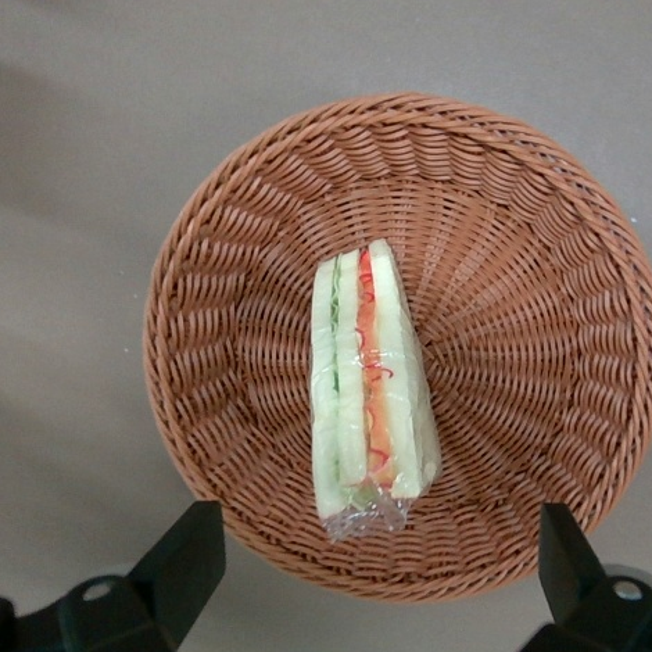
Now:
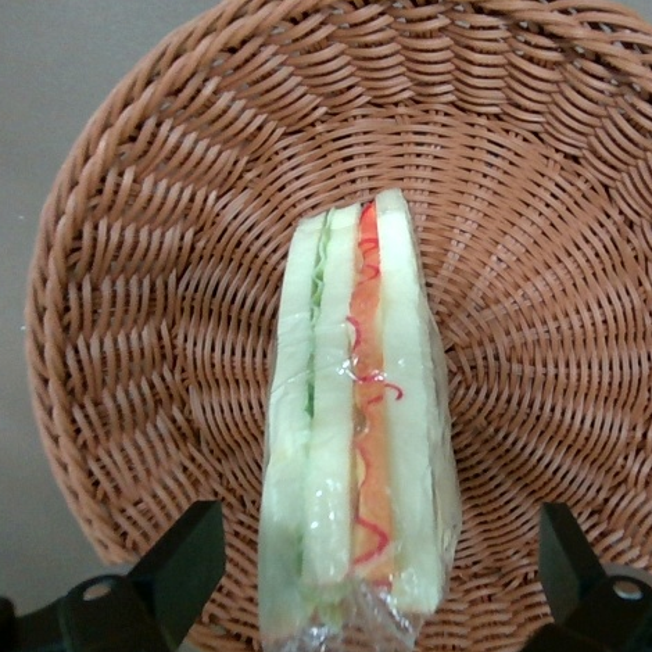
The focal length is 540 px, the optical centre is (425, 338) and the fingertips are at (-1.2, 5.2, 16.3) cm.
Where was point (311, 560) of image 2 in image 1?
[344, 471]
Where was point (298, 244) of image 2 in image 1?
[320, 281]
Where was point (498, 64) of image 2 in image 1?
[444, 153]
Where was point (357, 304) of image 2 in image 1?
[361, 319]
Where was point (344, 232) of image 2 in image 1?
[349, 271]
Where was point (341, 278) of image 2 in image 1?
[350, 302]
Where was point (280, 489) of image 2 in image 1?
[323, 434]
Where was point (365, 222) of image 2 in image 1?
[363, 263]
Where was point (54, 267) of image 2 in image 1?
[162, 307]
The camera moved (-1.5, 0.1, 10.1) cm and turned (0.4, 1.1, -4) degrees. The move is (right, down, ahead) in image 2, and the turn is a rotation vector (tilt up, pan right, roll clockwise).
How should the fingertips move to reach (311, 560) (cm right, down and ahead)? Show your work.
In image 1: (344, 471)
Lens distortion: small
With the camera's turn undone = (344, 471) rotated by (-0.4, -1.1, 4) degrees = (324, 469)
Disparity in y = 469 - 560 = -91 px
Pixels from centre = 469 - 338 = 131 px
Depth = (focal length * move down - pixels from centre * move ahead) / disparity = (540 * 0.1 - 131 * 10.1) / (-91) = (54 - 1323.1) / (-91) = -1269.1 / (-91) = 13.9 cm
Right of the camera = (x - centre x) * depth / focal length = (311 - 425) * 13.9 / 540 = -2.9 cm
Down from the camera = (y - centre y) * depth / focal length = (560 - 338) * 13.9 / 540 = 5.7 cm
From the fingertips = (right, down, depth) - fingertips = (-2.9, 5.7, 13.9) - (-1.2, 5.2, 16.3) = (-1.7, 0.5, -2.4) cm
Between the fingers? yes
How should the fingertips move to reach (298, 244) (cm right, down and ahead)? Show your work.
In image 1: (320, 281)
Lens distortion: small
With the camera's turn undone = (320, 281) rotated by (-0.4, -1.1, 4) degrees = (313, 277)
Disparity in y = 277 - 244 = 33 px
Pixels from centre = 277 - 338 = -61 px
Depth = (focal length * move down - pixels from centre * move ahead) / disparity = (540 * 0.1 - (-61) * 10.1) / 33 = (54 - (-616.1)) / 33 = 670.1 / 33 = 20.3 cm
Right of the camera = (x - centre x) * depth / focal length = (298 - 425) * 20.3 / 540 = -4.8 cm
Down from the camera = (y - centre y) * depth / focal length = (244 - 338) * 20.3 / 540 = -3.5 cm
From the fingertips = (right, down, depth) - fingertips = (-4.8, -3.5, 20.3) - (-1.2, 5.2, 16.3) = (-3.6, -8.7, 4.0) cm
Between the fingers? no
